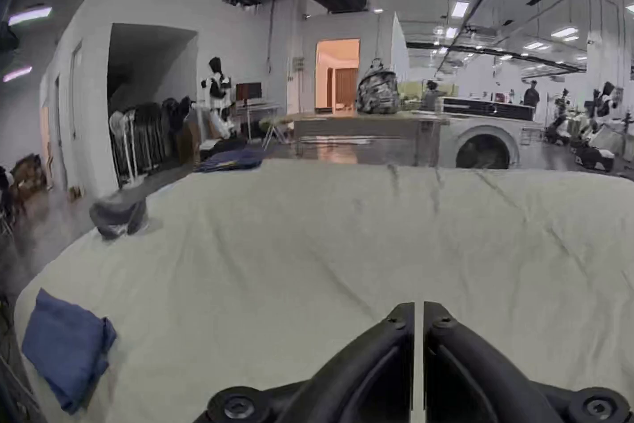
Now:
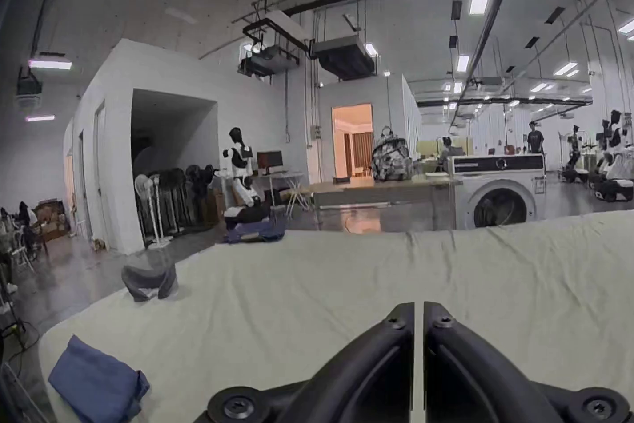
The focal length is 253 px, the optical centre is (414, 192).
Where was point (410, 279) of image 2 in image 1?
[395, 214]
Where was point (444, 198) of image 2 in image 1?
[429, 137]
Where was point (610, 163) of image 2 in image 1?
[595, 131]
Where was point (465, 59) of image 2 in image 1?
[462, 5]
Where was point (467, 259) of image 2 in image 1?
[454, 198]
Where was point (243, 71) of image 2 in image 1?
[228, 0]
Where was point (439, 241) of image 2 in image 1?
[424, 178]
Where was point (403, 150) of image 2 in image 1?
[391, 83]
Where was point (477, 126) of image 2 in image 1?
[464, 74]
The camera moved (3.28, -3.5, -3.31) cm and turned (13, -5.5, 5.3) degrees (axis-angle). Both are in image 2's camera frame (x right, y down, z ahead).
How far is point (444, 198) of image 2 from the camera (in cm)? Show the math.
Match in image 1: (429, 137)
Lens distortion: small
With the camera's turn undone = (429, 137) rotated by (-13, 5.5, -5.3) degrees = (451, 193)
Parallax in x = 451 - 444 = 7 px, too small to triangulate
Estimated depth ~ 155.5 cm
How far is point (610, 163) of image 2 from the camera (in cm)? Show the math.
Match in image 1: (595, 131)
Lens distortion: too large to triangulate
Estimated depth ~ 356.6 cm
